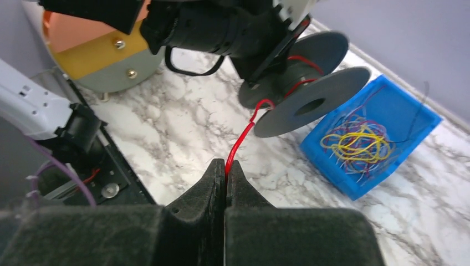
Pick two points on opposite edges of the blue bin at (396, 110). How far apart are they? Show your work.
Real size: about 25.7 cm
Opposite edges: (327, 178), (407, 93)
Size in the image = sqrt((407 - 327)^2 + (178 - 93)^2) = 117 px
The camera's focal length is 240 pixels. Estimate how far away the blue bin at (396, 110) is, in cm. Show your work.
Distance from the camera = focal length * real size / size in the image = 240 * 25.7 / 117 = 52.7 cm
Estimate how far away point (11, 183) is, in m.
0.457
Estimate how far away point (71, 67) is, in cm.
45.4
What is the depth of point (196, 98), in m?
0.601
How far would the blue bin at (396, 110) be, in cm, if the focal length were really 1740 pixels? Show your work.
Distance from the camera = focal length * real size / size in the image = 1740 * 25.7 / 117 = 382.2 cm
